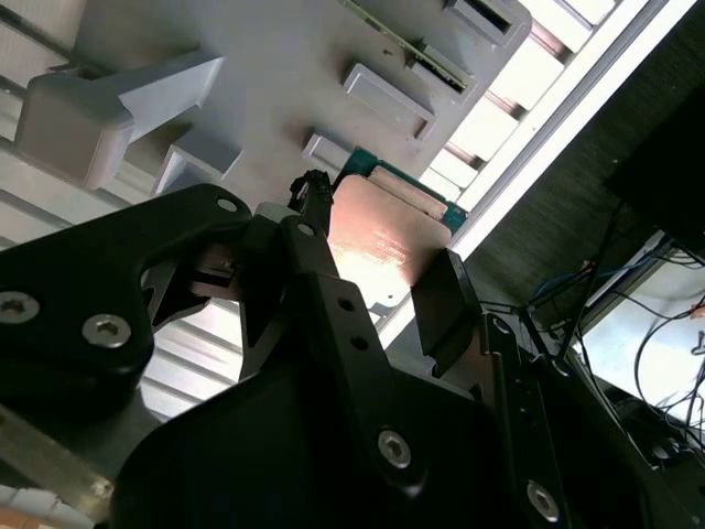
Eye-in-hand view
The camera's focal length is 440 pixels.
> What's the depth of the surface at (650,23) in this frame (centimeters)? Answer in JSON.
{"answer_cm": 24.9}
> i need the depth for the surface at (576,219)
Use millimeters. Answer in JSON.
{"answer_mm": 1234}
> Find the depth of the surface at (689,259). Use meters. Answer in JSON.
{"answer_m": 1.126}
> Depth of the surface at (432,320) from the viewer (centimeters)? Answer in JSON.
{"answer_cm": 14.1}
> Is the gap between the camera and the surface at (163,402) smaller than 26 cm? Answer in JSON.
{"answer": false}
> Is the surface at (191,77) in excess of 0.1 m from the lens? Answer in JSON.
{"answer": true}
